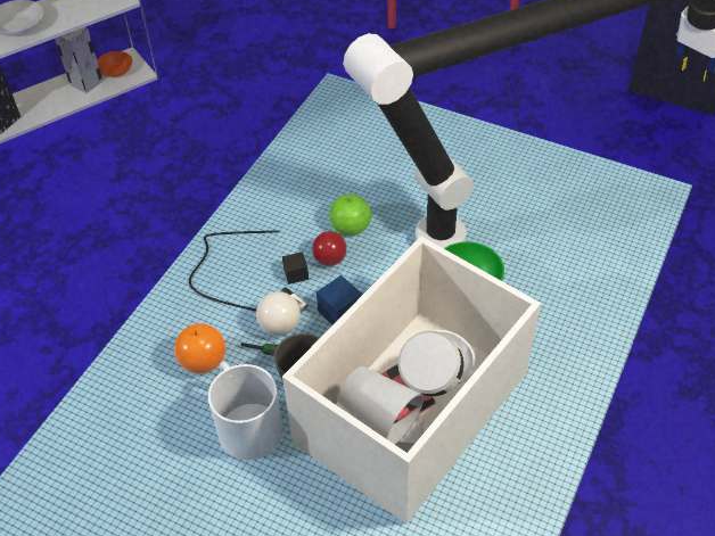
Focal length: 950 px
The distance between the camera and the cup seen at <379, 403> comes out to 4 feet.
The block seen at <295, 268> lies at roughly 5 feet from the camera.
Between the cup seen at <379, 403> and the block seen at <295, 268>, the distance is 1 foot.
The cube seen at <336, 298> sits 5 feet from the camera.
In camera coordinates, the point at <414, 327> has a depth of 5 feet.
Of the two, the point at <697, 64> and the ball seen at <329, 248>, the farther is the point at <697, 64>.
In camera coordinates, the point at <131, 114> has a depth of 9 feet.
